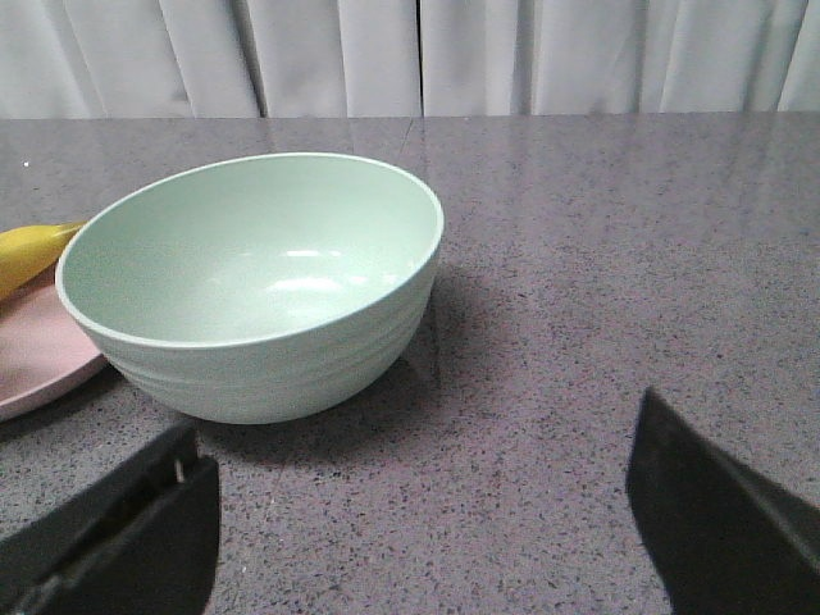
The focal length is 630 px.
Operator: Relative to my gripper, is the plate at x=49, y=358 on the left or the right?
Robot: left
Operator: How far in front of the end effector tip, along its axis, is the plate?
Robot: 26.3 cm
Operator: Forward distance along the approach axis, fingertips to the banana?
Robot: 33.7 cm
